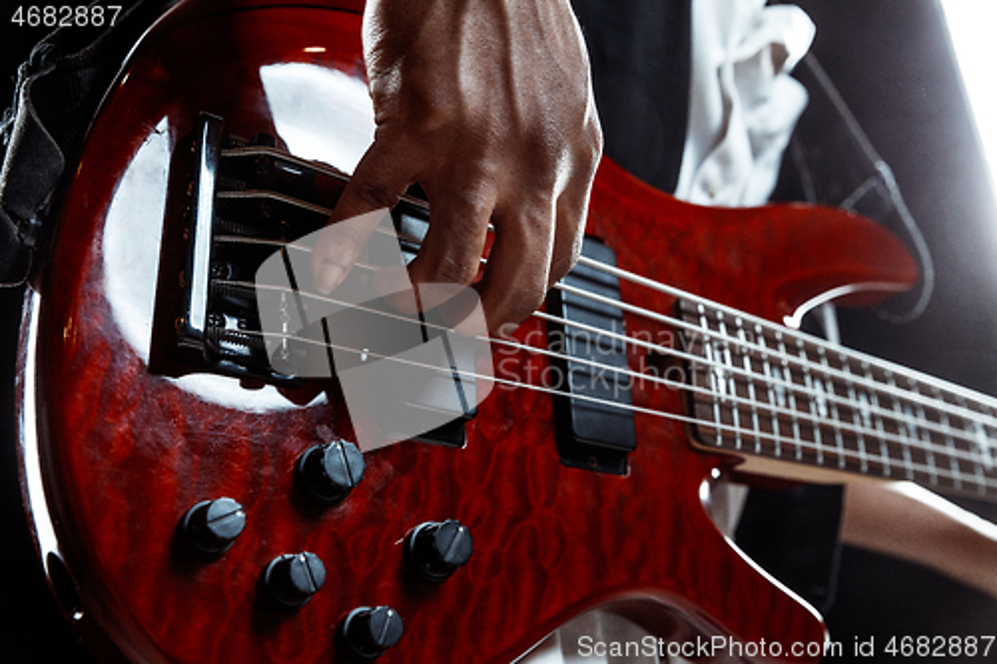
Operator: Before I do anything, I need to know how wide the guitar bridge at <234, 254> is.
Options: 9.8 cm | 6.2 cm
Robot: 9.8 cm
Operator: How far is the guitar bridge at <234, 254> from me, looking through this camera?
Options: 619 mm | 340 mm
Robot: 340 mm
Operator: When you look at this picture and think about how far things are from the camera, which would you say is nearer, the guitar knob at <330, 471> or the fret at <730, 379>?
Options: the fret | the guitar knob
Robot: the guitar knob
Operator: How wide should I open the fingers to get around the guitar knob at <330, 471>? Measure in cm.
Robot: 2.0 cm.
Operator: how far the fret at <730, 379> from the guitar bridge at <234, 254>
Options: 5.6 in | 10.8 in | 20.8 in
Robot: 10.8 in
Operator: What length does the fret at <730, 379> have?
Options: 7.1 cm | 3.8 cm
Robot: 7.1 cm
